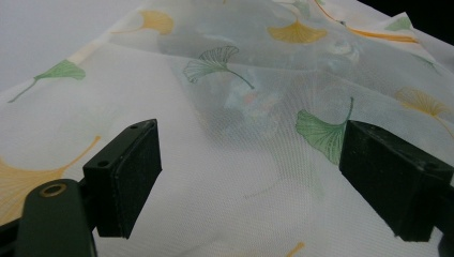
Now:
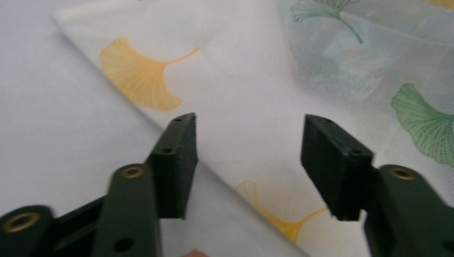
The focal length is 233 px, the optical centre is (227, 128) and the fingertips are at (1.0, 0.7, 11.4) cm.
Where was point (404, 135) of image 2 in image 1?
[317, 154]
